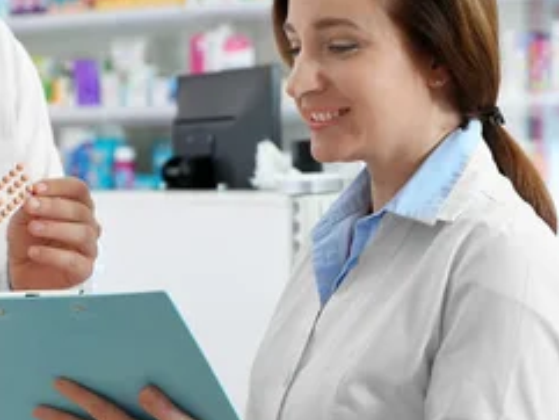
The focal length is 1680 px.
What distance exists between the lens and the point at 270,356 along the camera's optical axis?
1.76m

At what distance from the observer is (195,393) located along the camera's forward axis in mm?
1493

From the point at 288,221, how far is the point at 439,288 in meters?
1.55

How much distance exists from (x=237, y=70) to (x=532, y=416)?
2.66 meters

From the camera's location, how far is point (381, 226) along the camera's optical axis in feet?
5.56

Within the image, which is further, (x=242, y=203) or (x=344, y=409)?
(x=242, y=203)

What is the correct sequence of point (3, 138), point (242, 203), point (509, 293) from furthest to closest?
point (242, 203)
point (3, 138)
point (509, 293)

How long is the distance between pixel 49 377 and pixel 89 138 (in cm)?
603

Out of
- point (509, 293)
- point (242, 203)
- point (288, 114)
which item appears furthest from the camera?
point (288, 114)

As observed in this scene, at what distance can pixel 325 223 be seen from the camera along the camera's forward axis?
5.97 feet

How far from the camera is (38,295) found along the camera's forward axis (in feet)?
4.89

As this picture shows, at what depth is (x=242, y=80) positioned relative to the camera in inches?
158

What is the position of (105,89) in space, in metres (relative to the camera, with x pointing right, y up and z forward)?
(-0.77, 0.54, 7.46)

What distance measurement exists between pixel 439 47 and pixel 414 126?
0.27 feet

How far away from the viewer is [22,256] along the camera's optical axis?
197cm

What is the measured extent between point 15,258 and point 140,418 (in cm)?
47

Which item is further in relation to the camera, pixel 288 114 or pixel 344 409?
pixel 288 114

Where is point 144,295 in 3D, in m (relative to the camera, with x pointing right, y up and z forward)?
(-0.11, -0.07, 1.41)

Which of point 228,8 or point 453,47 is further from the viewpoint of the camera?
point 228,8

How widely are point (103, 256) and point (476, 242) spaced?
1877 mm

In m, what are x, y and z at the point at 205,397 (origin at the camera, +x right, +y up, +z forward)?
(-0.07, -0.17, 1.49)

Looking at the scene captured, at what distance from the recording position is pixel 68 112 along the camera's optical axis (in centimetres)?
752

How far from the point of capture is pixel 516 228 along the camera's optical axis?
62.5 inches
